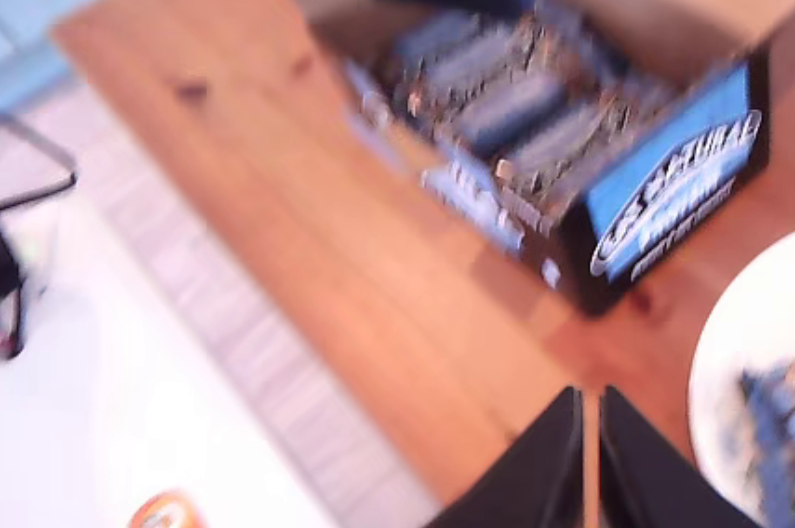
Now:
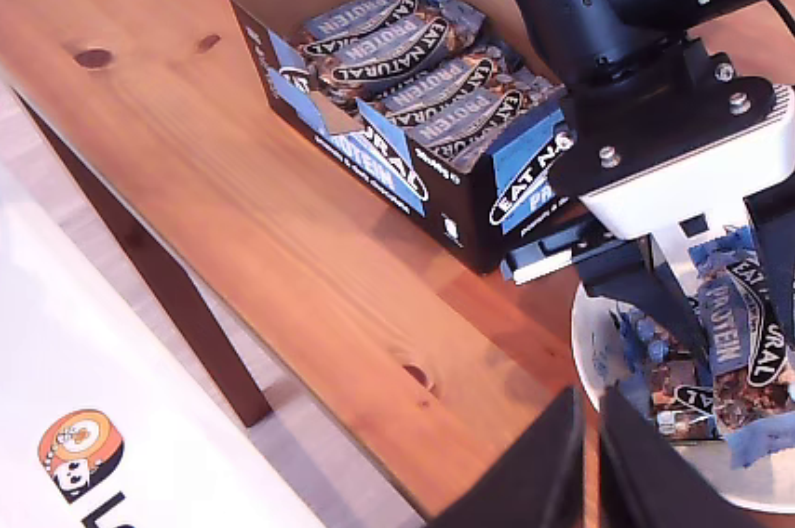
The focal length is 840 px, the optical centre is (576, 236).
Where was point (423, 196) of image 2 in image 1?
[518, 236]
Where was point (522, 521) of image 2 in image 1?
on the gripper
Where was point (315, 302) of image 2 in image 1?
[409, 358]
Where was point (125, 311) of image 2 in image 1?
[215, 375]
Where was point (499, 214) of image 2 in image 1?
[603, 258]
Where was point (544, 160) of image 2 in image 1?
[654, 187]
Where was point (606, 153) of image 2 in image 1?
moved
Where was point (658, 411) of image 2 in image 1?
out of view
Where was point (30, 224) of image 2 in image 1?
[125, 279]
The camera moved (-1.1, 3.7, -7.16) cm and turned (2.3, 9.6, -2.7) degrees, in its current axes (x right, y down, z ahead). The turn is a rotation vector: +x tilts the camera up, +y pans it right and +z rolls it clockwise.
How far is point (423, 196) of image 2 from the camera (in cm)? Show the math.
Same point in image 1: (518, 236)
Lens distortion: small
With the camera's turn undone = (518, 236) rotated by (-2.3, -9.6, 2.7) degrees = (373, 264)
Disparity in y = 264 − 196 = 68 px
Pixels from centre = 264 − 236 = 28 px
Depth = (focal length × move down − pixels from centre × move ahead) ÷ disparity = (840 × 3.7 − 28 × (-7.16)) ÷ 68 = (3108 − (-200.48)) ÷ 68 = 3308.48 ÷ 68 = 48.7 cm
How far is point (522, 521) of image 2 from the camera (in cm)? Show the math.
Same point in image 1: it moves with the camera, so can't triangulate
Depth by eye ≈ 8.9 cm
